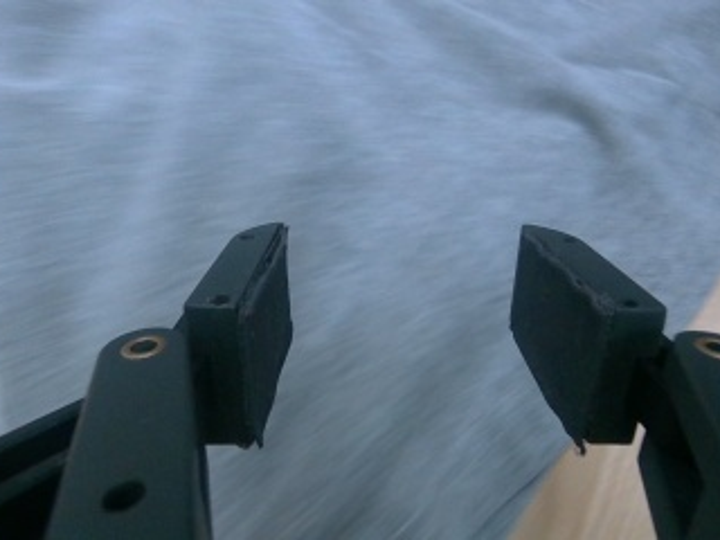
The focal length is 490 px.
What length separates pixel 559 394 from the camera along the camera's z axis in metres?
0.086

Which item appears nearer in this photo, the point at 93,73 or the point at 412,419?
the point at 412,419

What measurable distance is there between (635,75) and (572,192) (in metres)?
0.069

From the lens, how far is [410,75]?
197mm

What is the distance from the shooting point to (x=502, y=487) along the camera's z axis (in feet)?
0.436

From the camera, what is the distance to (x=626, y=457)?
0.136 metres

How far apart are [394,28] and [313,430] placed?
0.168m

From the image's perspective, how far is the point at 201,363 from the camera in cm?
7.7

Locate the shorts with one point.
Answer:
(345,111)

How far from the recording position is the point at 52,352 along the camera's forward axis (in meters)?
0.149

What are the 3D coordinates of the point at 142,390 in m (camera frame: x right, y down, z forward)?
(-0.028, 0.016, 0.064)

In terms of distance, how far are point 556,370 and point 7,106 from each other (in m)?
0.214

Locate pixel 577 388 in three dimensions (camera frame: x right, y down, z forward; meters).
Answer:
(0.036, 0.020, 0.081)

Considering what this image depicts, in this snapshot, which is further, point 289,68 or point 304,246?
point 289,68

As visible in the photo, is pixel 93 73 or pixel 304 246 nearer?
pixel 304 246

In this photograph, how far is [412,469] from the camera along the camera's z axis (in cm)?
13.5

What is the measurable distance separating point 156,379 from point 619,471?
0.421ft

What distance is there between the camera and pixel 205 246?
16.4 centimetres
